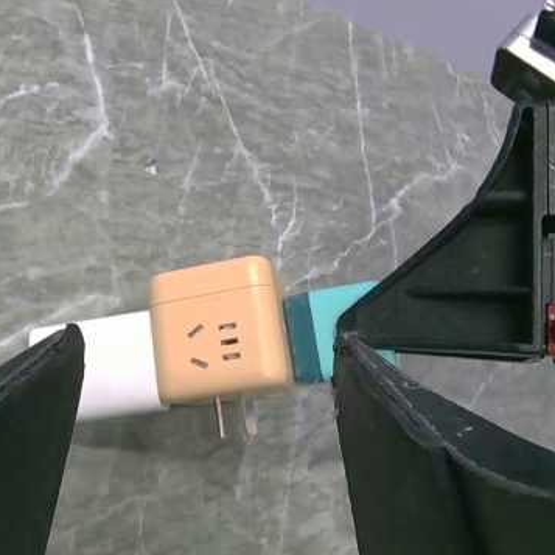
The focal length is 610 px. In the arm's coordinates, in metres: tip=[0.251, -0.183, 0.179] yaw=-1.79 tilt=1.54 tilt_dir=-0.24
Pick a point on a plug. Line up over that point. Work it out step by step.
Plug: at (218, 317)
Going straight down, the gripper lands at: (28, 516)
Offset right in the picture: about 0.042 m
Offset up in the picture: about 0.067 m
Picture right, in the arm's axes = (cos(yaw), sin(yaw)) = (cos(-1.79), sin(-1.79)) = (-0.217, -0.976)
Picture up, in the arm's axes = (-sin(yaw), cos(yaw)) = (0.976, -0.217)
Move = offset right * picture right + offset up * picture up = 0.042 * (-0.217, -0.976) + 0.067 * (0.976, -0.217) = (0.056, -0.056) m
Goal = tip + move = (0.251, -0.183) + (0.056, -0.056) = (0.307, -0.239) m
Length of the move = sqrt(0.056^2 + (-0.056)^2) = 0.079 m
Lined up already (within 0.02 m)? 0.079 >= 0.02, so no
